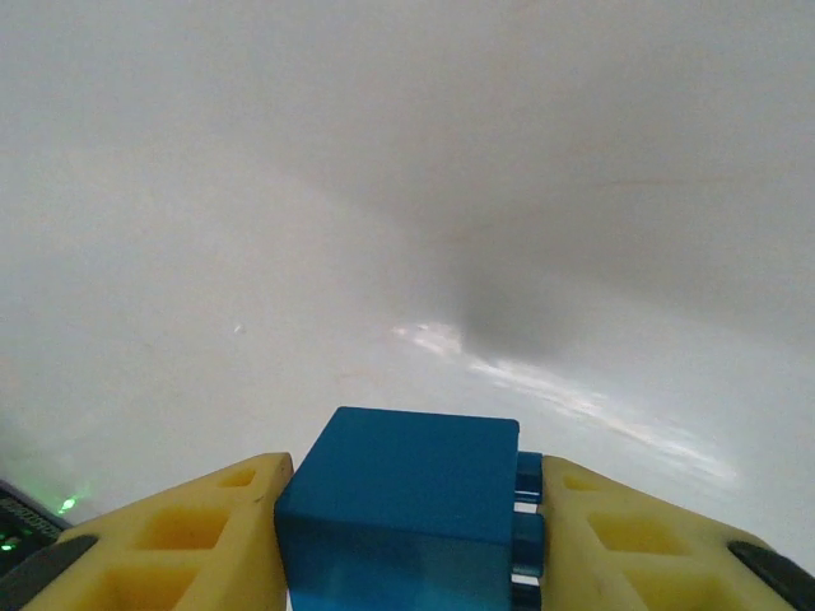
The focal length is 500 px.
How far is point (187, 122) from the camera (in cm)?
15.6
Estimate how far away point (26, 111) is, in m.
0.179
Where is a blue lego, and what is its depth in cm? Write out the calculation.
Position in the image: (397, 518)
Edge pixels: (275, 509), (513, 509)
Apparent size = 513 − 275 = 238 px
Physical size ≈ 3.6 cm
Distance from the camera = focal length × physical size / apparent size = 500 × 3.6 / 238 = 7.6 cm
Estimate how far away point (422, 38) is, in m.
0.123
